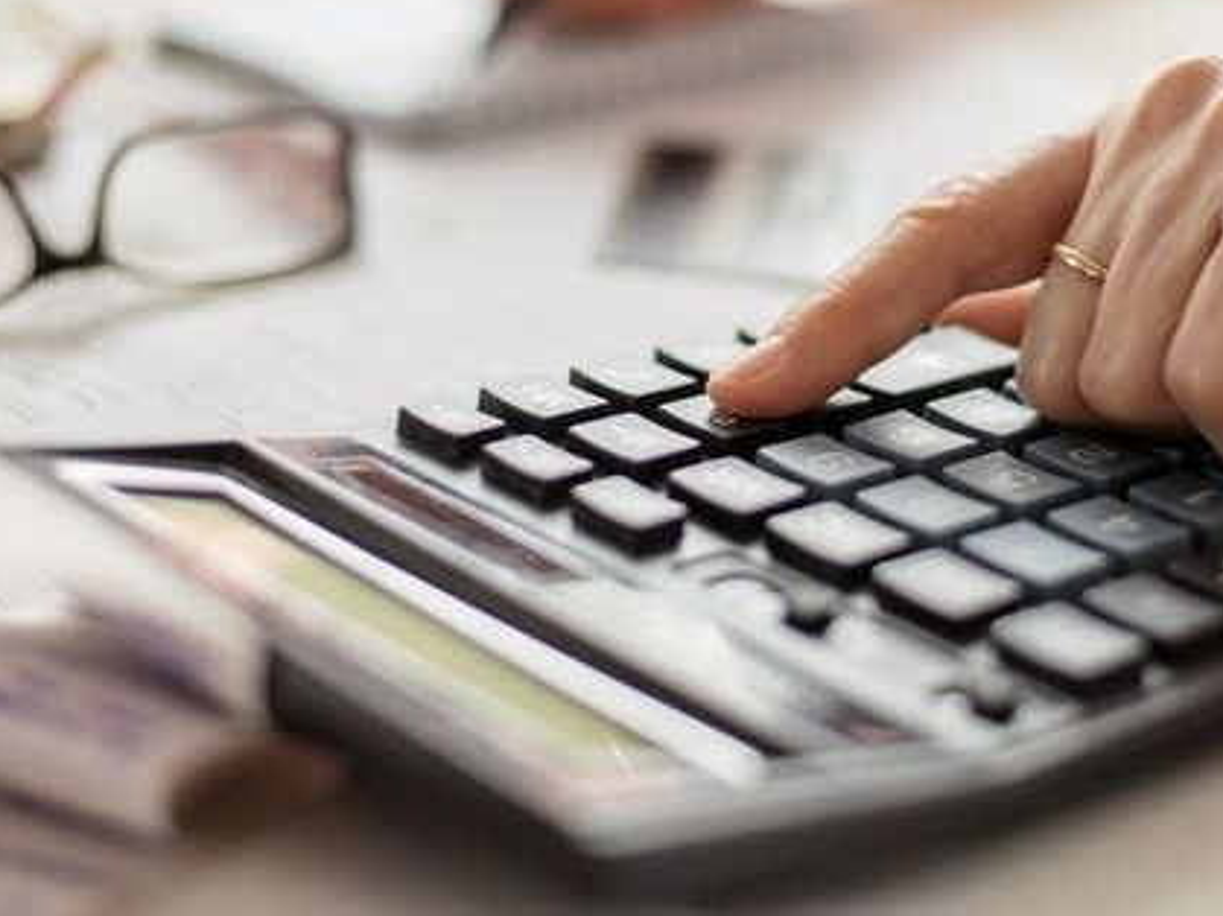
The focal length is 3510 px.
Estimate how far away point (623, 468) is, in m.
0.508
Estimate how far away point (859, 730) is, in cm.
44.9
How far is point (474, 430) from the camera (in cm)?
51.7
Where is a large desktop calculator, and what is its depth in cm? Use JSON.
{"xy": [774, 599], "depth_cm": 47.8}
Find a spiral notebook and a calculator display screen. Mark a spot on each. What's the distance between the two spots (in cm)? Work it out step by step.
Spiral notebook: pixel (448, 62), depth ≈ 75.3 cm
Calculator display screen: pixel (410, 643), depth ≈ 47.0 cm
Difference in the image plane ≈ 10.0 cm
Depth difference = 75.3 - 47.0 = 28.3 cm
Distance = √(difference in the image plane² + depth difference²) = √(10.0² + 28.3²) = 30.0 cm
